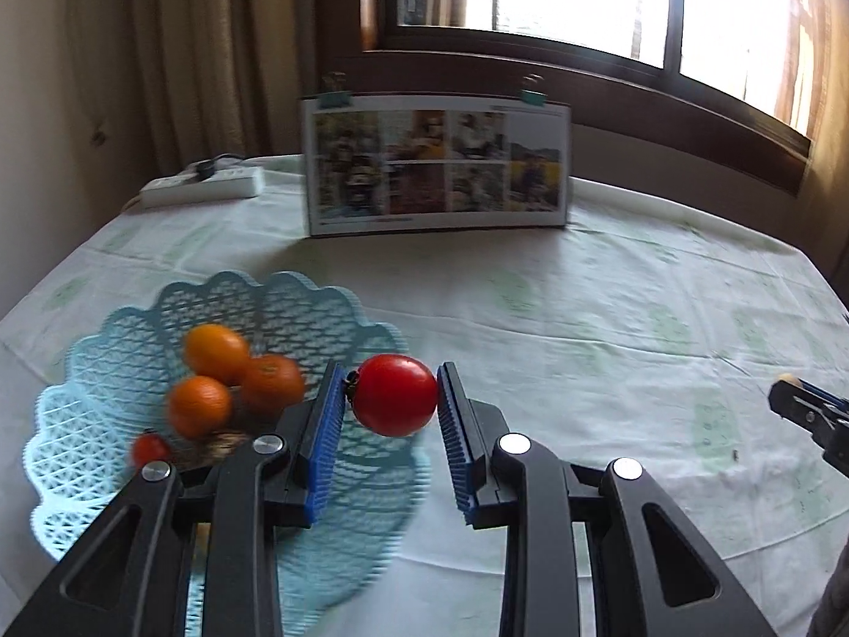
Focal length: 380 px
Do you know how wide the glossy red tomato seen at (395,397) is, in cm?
2.9
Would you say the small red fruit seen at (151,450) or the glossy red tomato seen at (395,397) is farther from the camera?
small red fruit
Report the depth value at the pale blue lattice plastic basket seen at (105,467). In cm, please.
15.1
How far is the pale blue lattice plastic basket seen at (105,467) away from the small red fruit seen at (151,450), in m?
0.039
